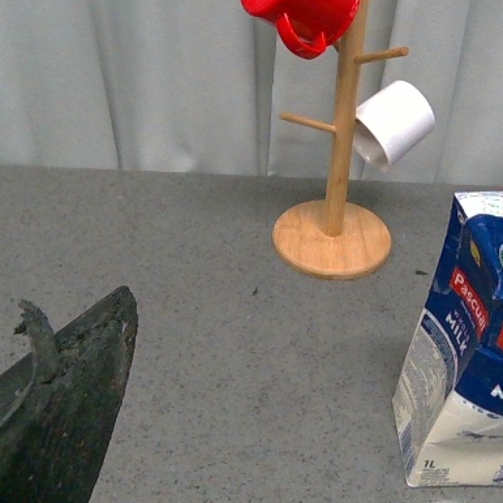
- After rotating this photo by 180 degrees, is the milk to the right or left of the wooden mug tree?
- left
- To nest the wooden mug tree onto the milk, which horizontal direction must the wooden mug tree move as the camera sees it: left or right?
- right
- Is 'go right' good advice for getting the gripper to the smooth white mug, judging by the camera view?
- yes
- To set a cup down as far from the smooth white mug as possible, which side of the image should it go on, left or right?
- left
- If the robot collected items in top-down order as shown in the photo, which of the milk or the smooth white mug would be collected later?
- the milk
